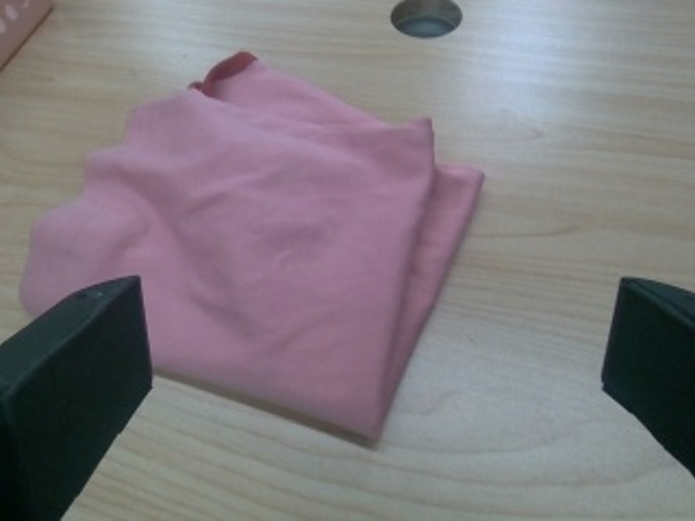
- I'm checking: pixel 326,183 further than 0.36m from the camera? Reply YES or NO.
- NO.
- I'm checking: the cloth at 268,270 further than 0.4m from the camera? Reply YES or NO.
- NO.
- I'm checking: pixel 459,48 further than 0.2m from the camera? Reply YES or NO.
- YES.
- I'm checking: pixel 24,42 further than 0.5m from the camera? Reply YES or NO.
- NO.
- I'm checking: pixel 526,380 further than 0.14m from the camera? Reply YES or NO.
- YES.
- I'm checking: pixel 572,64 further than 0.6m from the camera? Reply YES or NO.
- NO.
